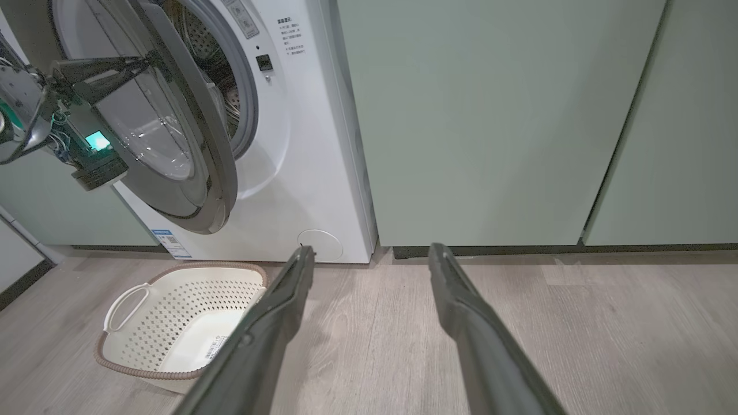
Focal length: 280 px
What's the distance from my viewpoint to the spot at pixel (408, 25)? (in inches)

15

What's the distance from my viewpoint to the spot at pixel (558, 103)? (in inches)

16

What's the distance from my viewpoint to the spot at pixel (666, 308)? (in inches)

20

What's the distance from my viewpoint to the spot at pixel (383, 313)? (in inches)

24

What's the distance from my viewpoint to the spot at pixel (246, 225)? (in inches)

26

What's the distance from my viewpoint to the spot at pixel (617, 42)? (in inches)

14

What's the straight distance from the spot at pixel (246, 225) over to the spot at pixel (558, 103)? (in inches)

26

